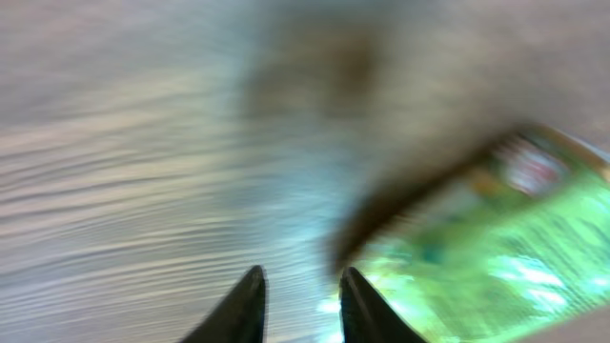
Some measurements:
In this wrist-cam shot, is the yellow-green packet right of the fingers? Yes
how far ahead of the gripper tips is the yellow-green packet along its axis
Use inches. Use a full sentence. The along-axis distance from the fingertips to the yellow-green packet works out to 0.7in.
